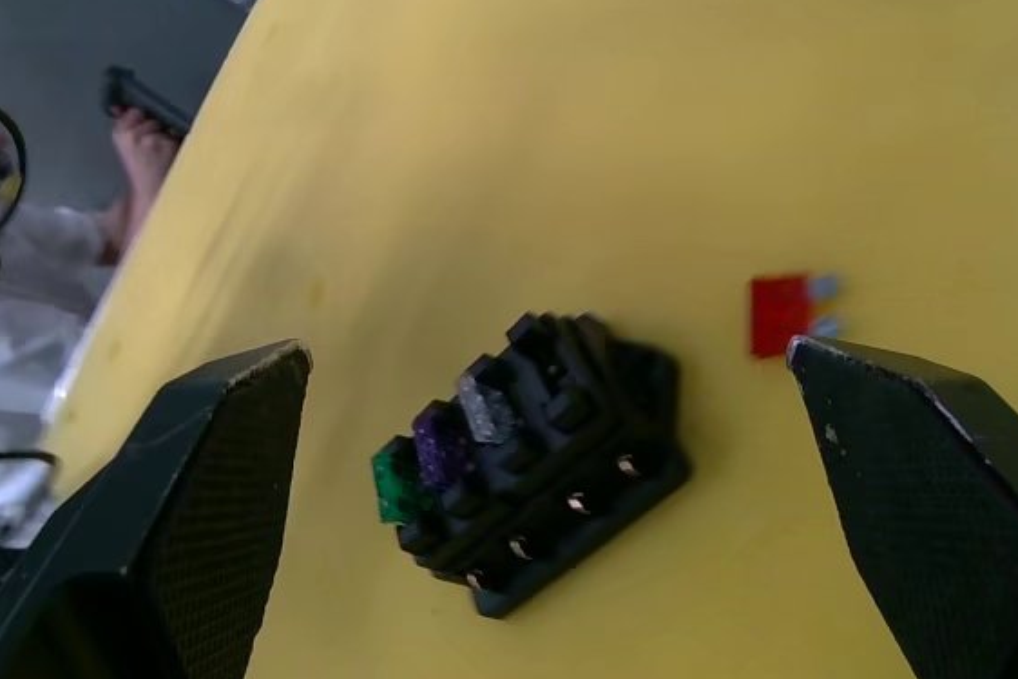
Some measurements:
What's the distance from my viewpoint to the green fuse at (403, 497), in meters?
Answer:
0.163
How far should the jaws open to grab the green fuse at (403, 497), in meters?
Answer:
0.011
What's the end-to-end length of the green fuse at (403, 497), in meters?
Answer:
0.020
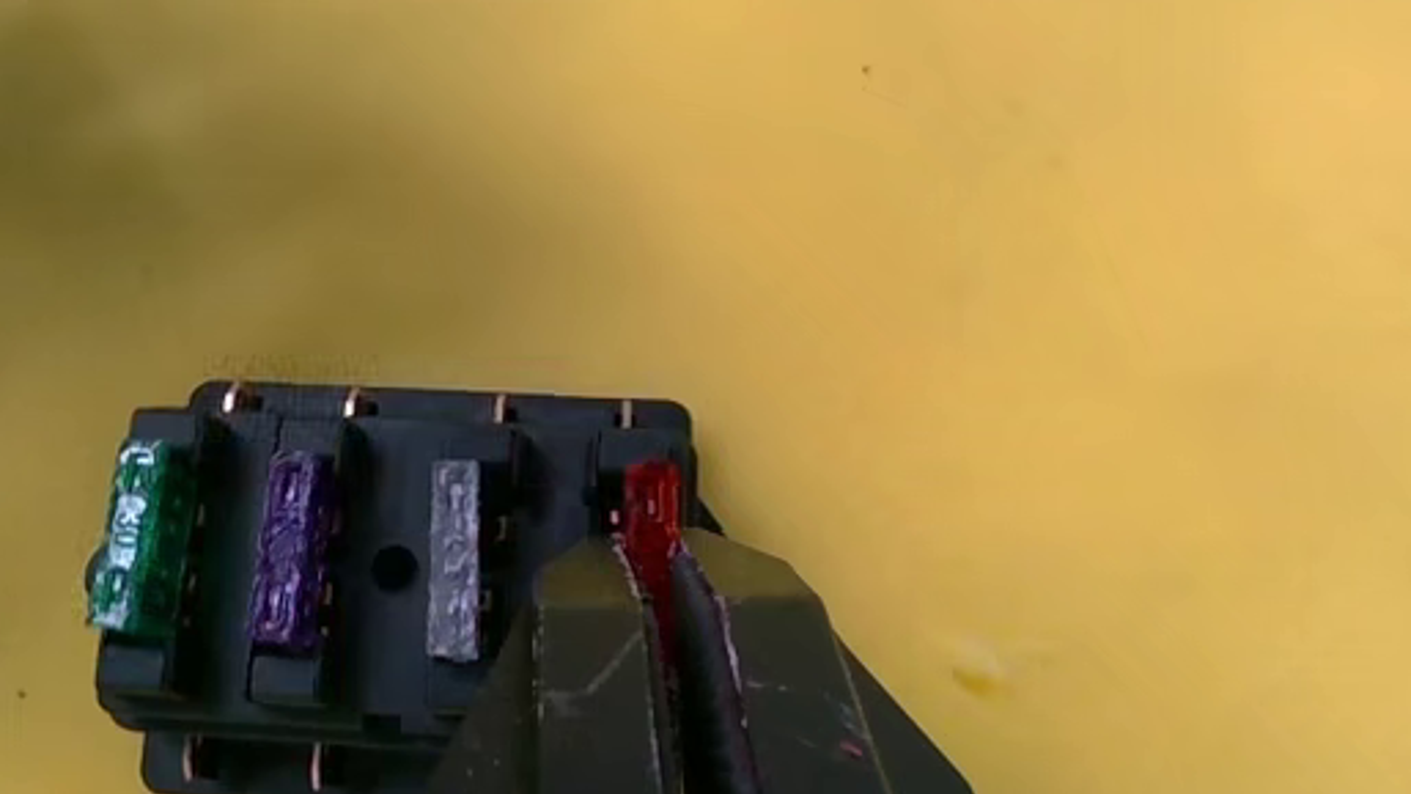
What's the distance from my viewpoint to the green fuse at (135, 581), in meters?
Answer:
0.118
